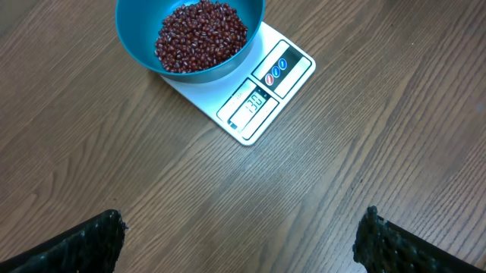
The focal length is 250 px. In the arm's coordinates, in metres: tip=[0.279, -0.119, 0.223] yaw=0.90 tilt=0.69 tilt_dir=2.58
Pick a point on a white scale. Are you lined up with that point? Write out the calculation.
White scale: at (241, 99)
Going straight down, the gripper lands at: (258, 203)
Gap right in the image ≈ -0.021 m
Gap up in the image ≈ 0.134 m
Image right, in the arm's axes = (cos(yaw), sin(yaw)) = (cos(0.90), sin(0.90)) = (0.622, 0.783)
Image up, in the arm's axes = (-sin(yaw), cos(yaw)) = (-0.783, 0.622)
Move = gap right * image right + gap up * image up = -0.021 * (0.622, 0.783) + 0.134 * (-0.783, 0.622) = (-0.118, 0.067) m
Target = tip + move = (0.279, -0.119) + (-0.118, 0.067) = (0.161, -0.052) m
Length of the move = sqrt((-0.118)^2 + 0.067^2) = 0.136 m
Lined up (within 0.02 m)? 0.136 >= 0.02, so no
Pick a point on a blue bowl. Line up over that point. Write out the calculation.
Blue bowl: at (140, 14)
Going straight down, the gripper lands at: (258, 203)
Gap right in the image ≈ -0.140 m
Gap up in the image ≈ 0.227 m
Image right, in the arm's axes = (cos(yaw), sin(yaw)) = (cos(0.90), sin(0.90)) = (0.622, 0.783)
Image up, in the arm's axes = (-sin(yaw), cos(yaw)) = (-0.783, 0.622)
Move = gap right * image right + gap up * image up = -0.140 * (0.622, 0.783) + 0.227 * (-0.783, 0.622) = (-0.265, 0.032) m
Target = tip + move = (0.279, -0.119) + (-0.265, 0.032) = (0.014, -0.087) m
Length of the move = sqrt((-0.265)^2 + 0.032^2) = 0.267 m
Lined up before moving (within 0.02 m)? 0.267 >= 0.02, so no
